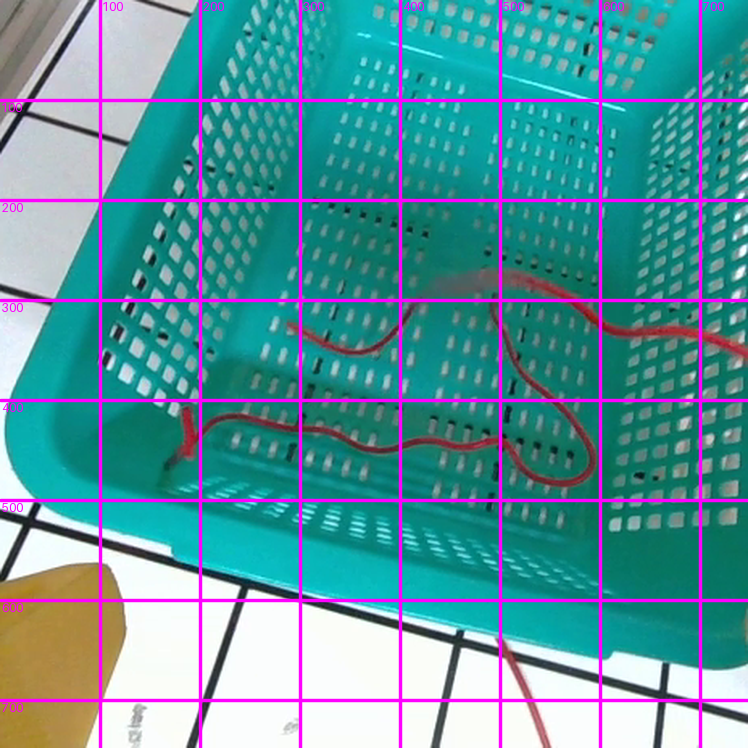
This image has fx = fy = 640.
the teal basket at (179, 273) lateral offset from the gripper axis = Left: 103 mm
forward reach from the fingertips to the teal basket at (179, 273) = 179 mm
